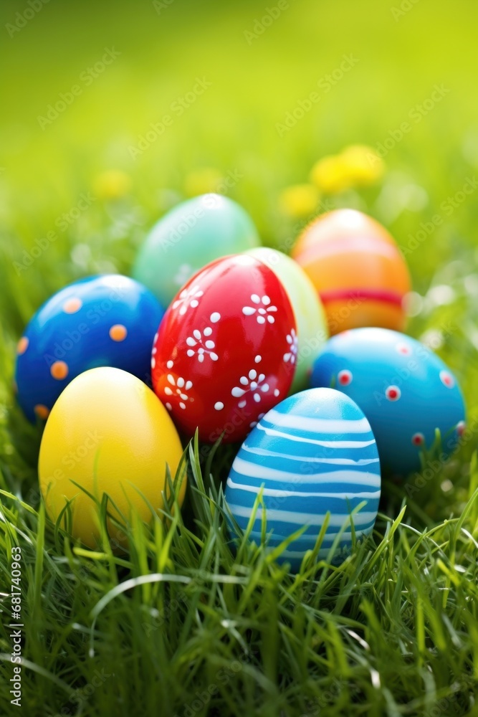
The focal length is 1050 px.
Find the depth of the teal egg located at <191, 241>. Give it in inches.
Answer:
The depth is 14.6 inches.
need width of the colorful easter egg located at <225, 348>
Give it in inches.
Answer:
Around 1.7 inches across.
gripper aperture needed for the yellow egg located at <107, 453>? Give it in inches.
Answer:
roughly 1.6 inches
